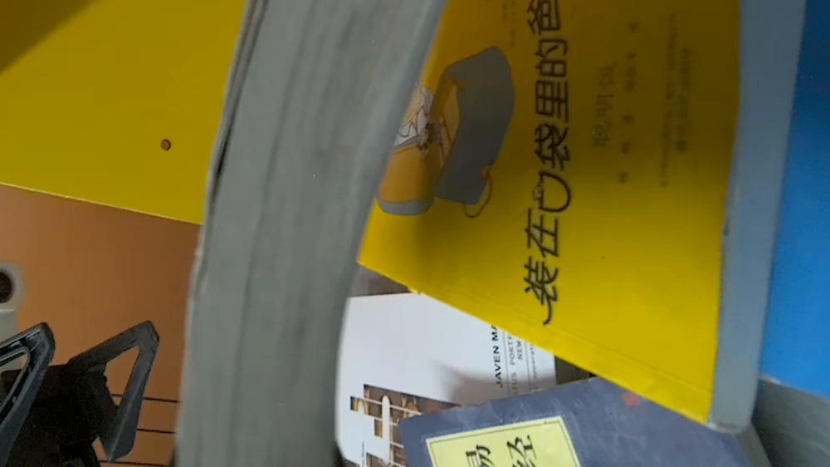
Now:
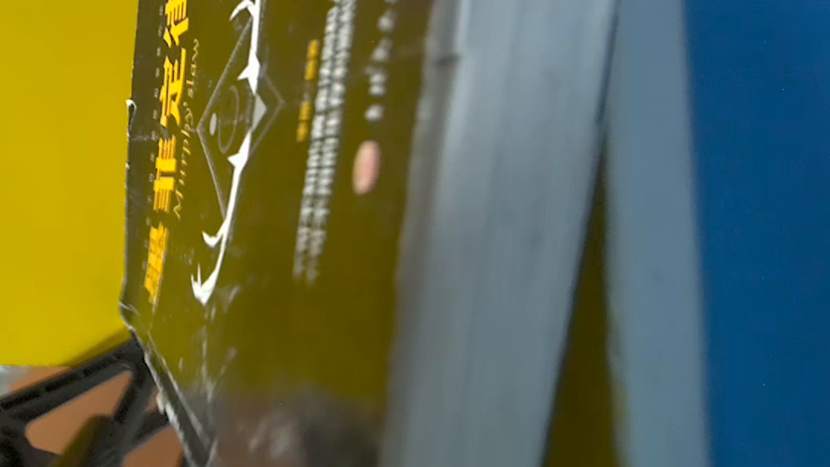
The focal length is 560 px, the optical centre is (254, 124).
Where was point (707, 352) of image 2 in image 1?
[776, 242]
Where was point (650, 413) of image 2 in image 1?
[736, 263]
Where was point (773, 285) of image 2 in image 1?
[819, 209]
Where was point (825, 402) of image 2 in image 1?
out of view
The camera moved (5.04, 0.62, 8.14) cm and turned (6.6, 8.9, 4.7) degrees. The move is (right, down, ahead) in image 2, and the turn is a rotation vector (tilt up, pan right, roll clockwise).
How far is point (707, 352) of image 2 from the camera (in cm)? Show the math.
In image 1: (776, 242)
Lens distortion: small, but non-square pixels can throw off triangulation
Depth ~ 7.6 cm
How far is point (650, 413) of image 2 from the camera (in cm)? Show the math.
In image 1: (736, 263)
Lens distortion: small, but non-square pixels can throw off triangulation
Depth ~ 7.0 cm
